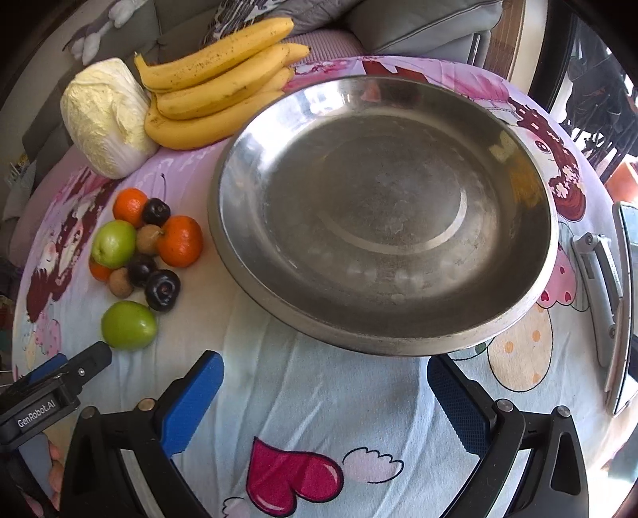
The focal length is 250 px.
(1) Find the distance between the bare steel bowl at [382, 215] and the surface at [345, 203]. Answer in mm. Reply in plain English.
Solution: About 26mm.
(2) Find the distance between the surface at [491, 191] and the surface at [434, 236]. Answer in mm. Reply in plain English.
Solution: About 69mm.
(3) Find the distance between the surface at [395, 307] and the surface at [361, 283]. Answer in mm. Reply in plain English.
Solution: About 22mm.
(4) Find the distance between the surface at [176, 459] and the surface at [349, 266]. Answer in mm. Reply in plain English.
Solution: About 165mm.
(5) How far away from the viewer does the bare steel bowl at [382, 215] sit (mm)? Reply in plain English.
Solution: Somewhere near 148mm.
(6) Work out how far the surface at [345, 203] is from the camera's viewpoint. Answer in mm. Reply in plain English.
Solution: It's 155mm away.
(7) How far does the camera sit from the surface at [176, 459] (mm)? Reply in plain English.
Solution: The surface at [176, 459] sits about 102mm away.
